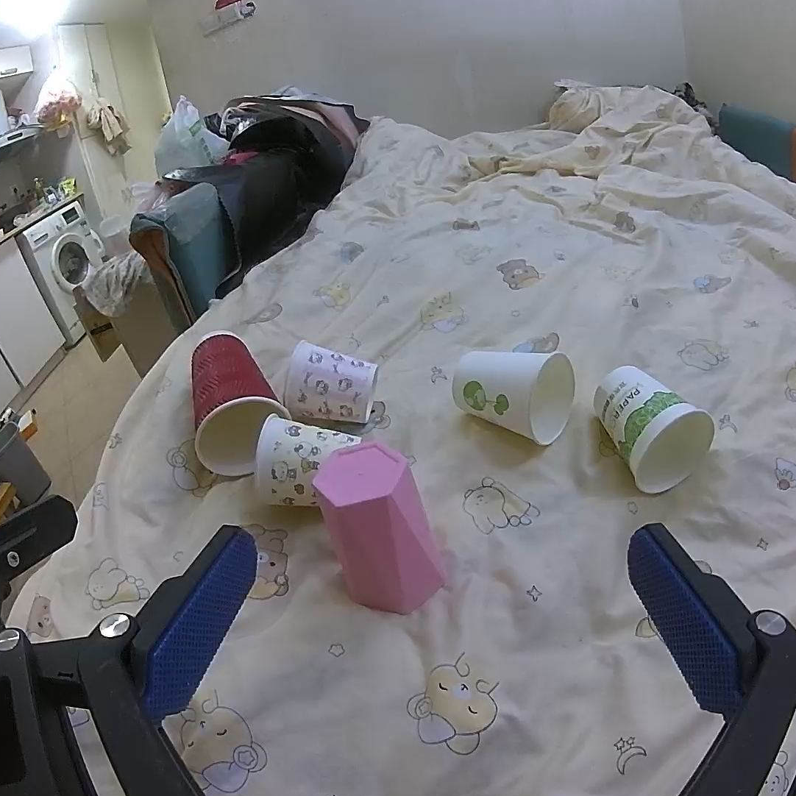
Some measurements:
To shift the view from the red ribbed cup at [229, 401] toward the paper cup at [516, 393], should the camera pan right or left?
right

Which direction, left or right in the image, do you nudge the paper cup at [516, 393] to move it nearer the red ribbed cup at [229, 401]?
left

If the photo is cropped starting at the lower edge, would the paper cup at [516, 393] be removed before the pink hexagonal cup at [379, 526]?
no

